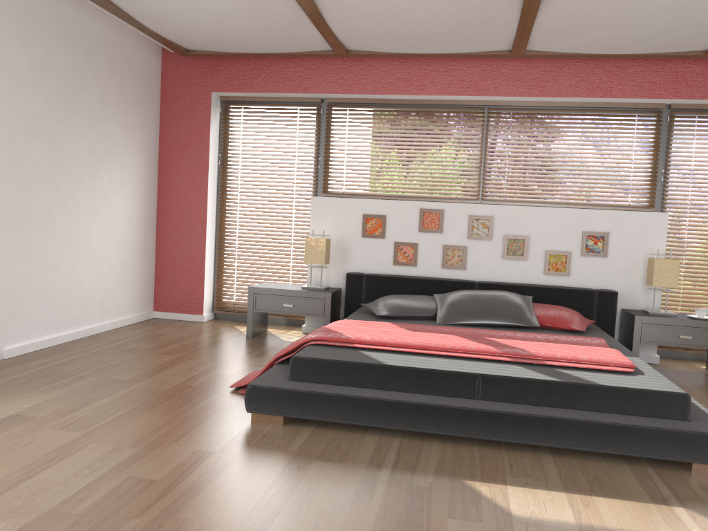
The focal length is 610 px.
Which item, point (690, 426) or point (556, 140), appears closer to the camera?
point (690, 426)

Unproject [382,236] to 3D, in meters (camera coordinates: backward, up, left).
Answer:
(-5.23, 0.24, -0.24)

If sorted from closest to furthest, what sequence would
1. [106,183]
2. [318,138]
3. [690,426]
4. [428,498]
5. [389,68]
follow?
1. [428,498]
2. [690,426]
3. [106,183]
4. [389,68]
5. [318,138]

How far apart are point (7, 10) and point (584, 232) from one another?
14.3 feet

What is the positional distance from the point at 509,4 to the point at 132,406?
125 inches

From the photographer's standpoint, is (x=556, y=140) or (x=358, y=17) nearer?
(x=358, y=17)

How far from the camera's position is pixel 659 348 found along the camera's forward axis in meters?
5.13

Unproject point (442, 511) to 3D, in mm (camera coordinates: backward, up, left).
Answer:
(-2131, -854, -306)

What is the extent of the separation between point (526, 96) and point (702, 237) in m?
1.86

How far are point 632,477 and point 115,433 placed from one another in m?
2.22

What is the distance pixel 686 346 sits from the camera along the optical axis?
14.5ft

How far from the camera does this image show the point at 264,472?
7.80ft

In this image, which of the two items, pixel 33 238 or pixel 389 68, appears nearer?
pixel 33 238

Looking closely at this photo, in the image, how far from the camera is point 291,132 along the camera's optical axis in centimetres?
562

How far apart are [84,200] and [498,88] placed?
11.2 ft

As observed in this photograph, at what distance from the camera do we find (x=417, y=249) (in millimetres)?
5189

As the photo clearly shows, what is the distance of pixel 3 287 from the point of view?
3.87 m

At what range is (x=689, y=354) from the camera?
5132 mm

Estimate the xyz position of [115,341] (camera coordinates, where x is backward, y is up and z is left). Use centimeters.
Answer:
(-464, -57, 180)

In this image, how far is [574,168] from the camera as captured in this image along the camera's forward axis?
520 centimetres

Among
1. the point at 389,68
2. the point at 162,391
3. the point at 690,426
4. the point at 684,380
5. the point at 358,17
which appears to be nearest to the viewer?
the point at 690,426

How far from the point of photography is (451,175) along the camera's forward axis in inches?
212

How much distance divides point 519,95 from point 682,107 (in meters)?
1.31
